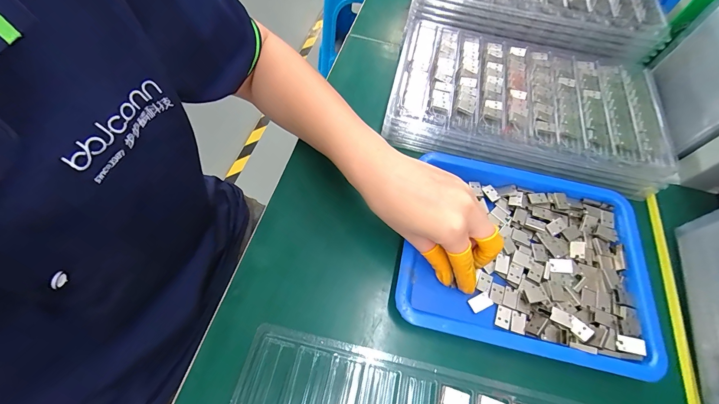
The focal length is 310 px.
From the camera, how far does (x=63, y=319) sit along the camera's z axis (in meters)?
0.211

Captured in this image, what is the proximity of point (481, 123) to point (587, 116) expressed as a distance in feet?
0.396

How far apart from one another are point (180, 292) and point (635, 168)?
474mm

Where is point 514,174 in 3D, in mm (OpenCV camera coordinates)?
(159, -28, 322)

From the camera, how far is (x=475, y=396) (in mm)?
242

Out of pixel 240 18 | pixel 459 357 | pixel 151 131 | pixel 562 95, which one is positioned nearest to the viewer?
pixel 151 131

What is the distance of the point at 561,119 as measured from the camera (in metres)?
0.334

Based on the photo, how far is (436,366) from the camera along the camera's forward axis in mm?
256

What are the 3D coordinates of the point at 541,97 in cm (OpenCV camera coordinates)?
(20.1, -11.5, 34.8)

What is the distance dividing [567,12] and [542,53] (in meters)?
0.047

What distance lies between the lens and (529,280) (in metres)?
0.283

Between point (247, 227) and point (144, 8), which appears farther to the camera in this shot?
point (247, 227)

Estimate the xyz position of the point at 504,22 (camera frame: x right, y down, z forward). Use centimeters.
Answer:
(17.8, -21.9, 38.4)

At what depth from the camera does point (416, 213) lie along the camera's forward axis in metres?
0.233

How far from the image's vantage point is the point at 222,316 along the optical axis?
0.866ft

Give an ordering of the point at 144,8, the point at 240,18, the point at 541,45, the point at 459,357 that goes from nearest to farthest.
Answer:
the point at 144,8, the point at 459,357, the point at 240,18, the point at 541,45

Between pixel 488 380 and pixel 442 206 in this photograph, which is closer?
pixel 442 206

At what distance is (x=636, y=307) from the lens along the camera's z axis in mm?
266

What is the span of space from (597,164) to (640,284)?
0.120 metres

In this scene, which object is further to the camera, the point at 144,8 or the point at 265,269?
the point at 265,269

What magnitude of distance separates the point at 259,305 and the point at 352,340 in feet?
0.276

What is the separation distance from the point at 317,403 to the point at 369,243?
137 mm

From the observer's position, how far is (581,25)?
14.32 inches
